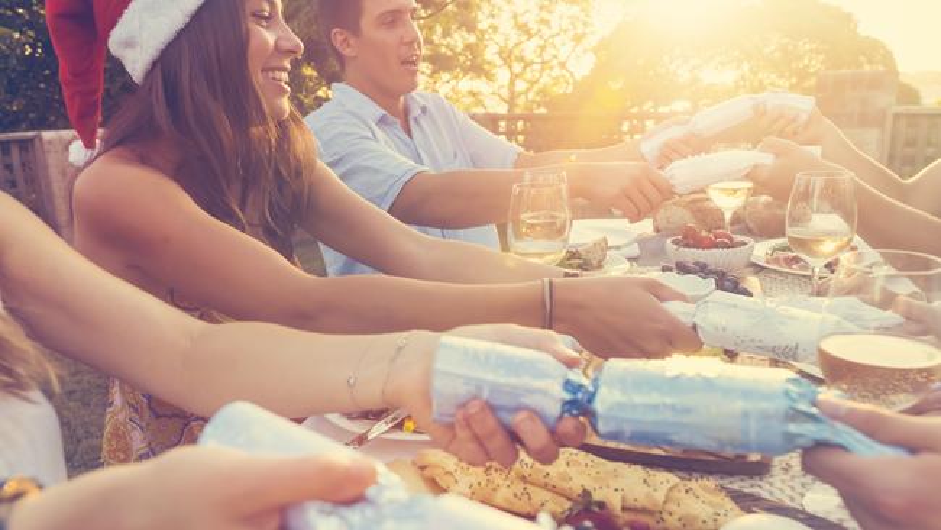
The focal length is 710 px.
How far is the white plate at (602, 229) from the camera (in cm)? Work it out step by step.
Edge pixels: (570, 231), (638, 234)
Real size ≈ 29.2 cm
Size in the image = √((638 - 570)² + (234 - 231)²) = 68 px
Distance from the camera = focal length × real size / size in the image = 710 × 29.2 / 68 = 304.9 cm
